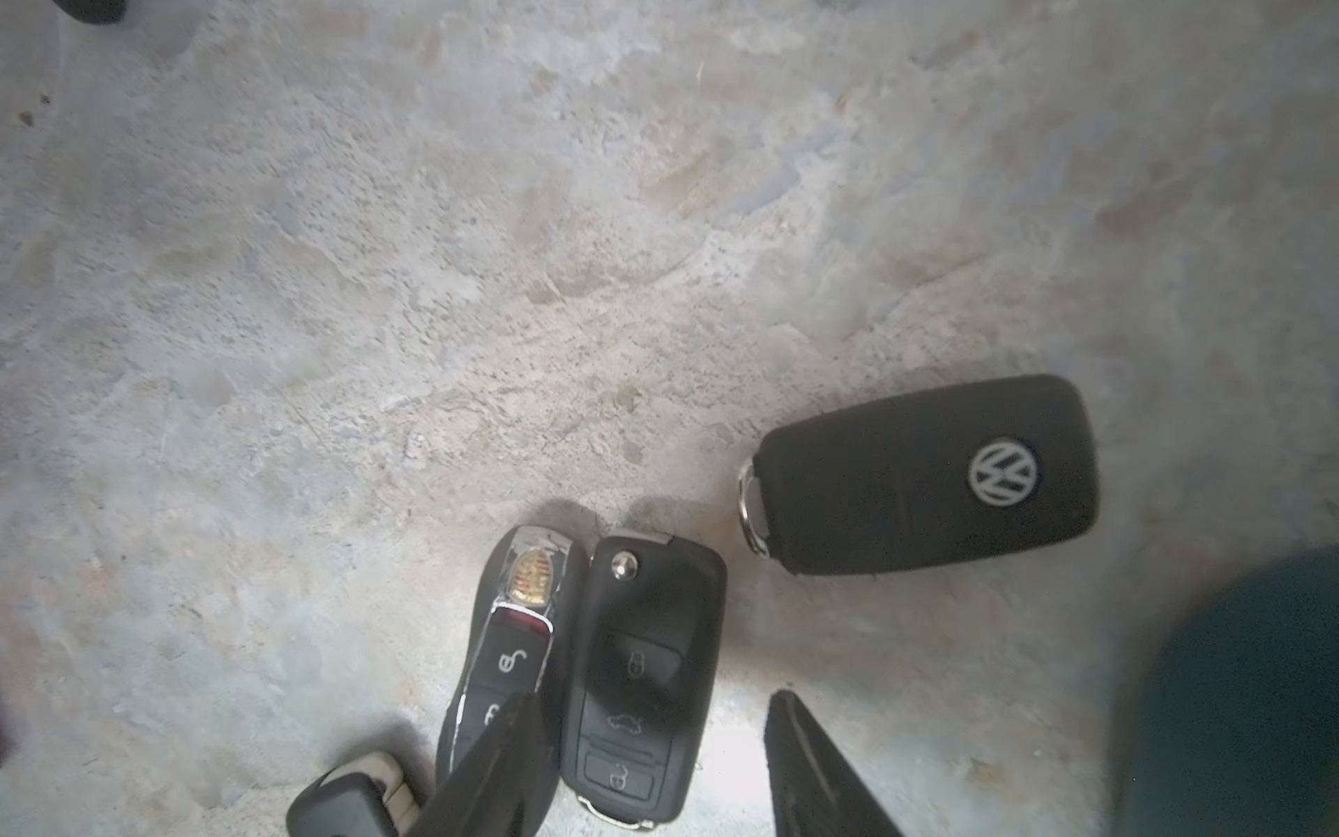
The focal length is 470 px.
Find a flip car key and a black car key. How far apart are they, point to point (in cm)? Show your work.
Flip car key: pixel (946, 475), depth ≈ 9.6 cm
Black car key: pixel (648, 623), depth ≈ 11.4 cm
Gap across the image ≈ 7.0 cm
Depth gap = 11.4 − 9.6 = 1.8 cm
Straight-line distance = √(gap across the image² + depth gap²) = √(7.0² + 1.8²) = 7.2 cm
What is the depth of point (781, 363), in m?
0.121
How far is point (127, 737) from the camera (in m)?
0.165
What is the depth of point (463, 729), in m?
0.122
